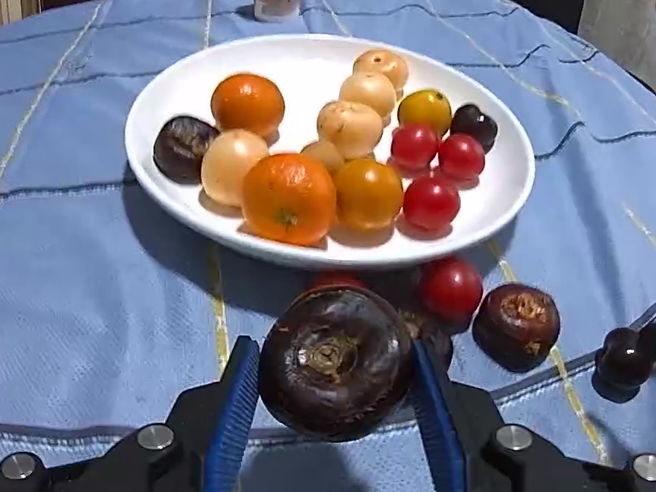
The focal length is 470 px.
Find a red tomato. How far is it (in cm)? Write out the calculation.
Location: (450, 288)
Edges: (436, 316), (466, 262)
Size in the image = sqrt((466 - 436)**2 + (316 - 262)**2) = 62 px
Physical size ~ 2.9 cm
Depth = focal length * physical size / size in the image = 470 * 2.9 / 62 = 22.0 cm
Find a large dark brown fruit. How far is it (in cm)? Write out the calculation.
Location: (335, 374)
Edges: (286, 424), (387, 303)
Size in the image = sqrt((387 - 286)**2 + (424 - 303)**2) = 158 px
Physical size ~ 4.1 cm
Depth = focal length * physical size / size in the image = 470 * 4.1 / 158 = 12.2 cm
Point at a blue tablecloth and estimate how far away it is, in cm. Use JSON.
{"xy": [51, 327], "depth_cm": 19.3}
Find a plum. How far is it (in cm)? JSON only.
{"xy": [625, 360], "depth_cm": 18.4}
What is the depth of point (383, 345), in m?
0.115
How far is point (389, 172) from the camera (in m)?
0.234
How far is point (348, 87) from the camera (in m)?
0.314
